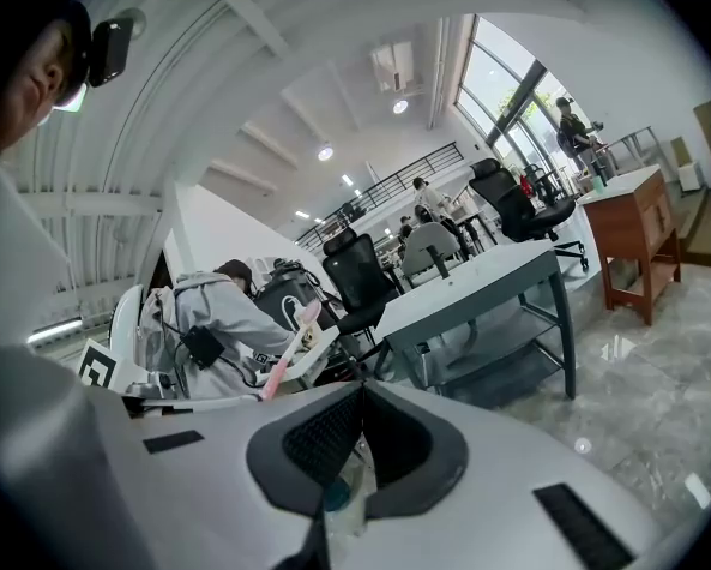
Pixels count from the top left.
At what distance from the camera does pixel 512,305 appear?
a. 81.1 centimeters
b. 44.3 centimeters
a.
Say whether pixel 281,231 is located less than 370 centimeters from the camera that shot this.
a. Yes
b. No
b.
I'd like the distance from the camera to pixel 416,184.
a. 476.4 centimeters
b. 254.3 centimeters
b.
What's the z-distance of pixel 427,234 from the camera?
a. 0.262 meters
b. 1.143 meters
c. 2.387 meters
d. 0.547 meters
b.
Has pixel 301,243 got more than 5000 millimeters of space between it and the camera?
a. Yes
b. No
a.
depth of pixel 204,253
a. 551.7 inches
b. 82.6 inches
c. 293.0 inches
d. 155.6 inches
b.
